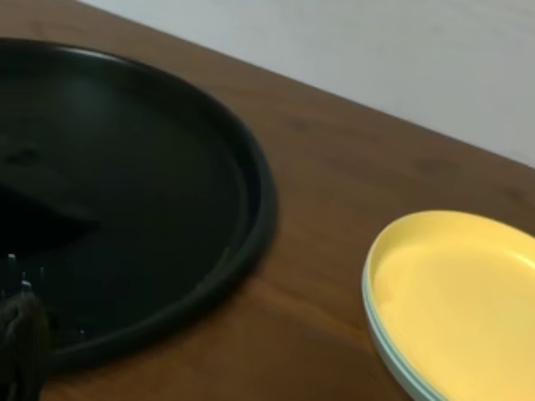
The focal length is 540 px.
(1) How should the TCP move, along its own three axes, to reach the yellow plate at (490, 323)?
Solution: right: 12.0 centimeters, down: 18.8 centimeters, forward: 20.9 centimeters
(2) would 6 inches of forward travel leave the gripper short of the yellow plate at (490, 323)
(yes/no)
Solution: yes
